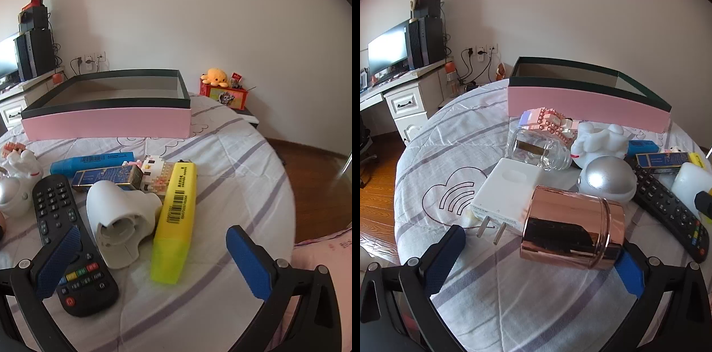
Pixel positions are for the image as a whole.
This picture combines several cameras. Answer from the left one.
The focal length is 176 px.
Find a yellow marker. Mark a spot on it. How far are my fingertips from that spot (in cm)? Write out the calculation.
Where the fingertips would meet: pixel (153, 225), depth: about 12.9 cm
Yellow marker: pixel (177, 218), depth: about 12.6 cm
Forward = object depth - fingertip depth = 12.6 - 12.9 = -0.3 cm
Right of the fingertips: about 1.8 cm
Down from the fingertips: about -0.6 cm
Distance = sqrt(forward^2 + right^2 + down^2) = sqrt((-0.3)^2 + 1.8^2 + (-0.6)^2) = 1.9 cm
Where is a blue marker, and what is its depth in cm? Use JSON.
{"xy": [93, 163], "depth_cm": 19.0}
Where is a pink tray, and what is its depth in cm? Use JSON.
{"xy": [106, 123], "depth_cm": 23.8}
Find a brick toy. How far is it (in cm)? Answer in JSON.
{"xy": [158, 173], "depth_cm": 16.1}
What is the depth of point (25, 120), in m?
0.235
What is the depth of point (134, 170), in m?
0.147
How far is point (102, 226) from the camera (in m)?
0.115
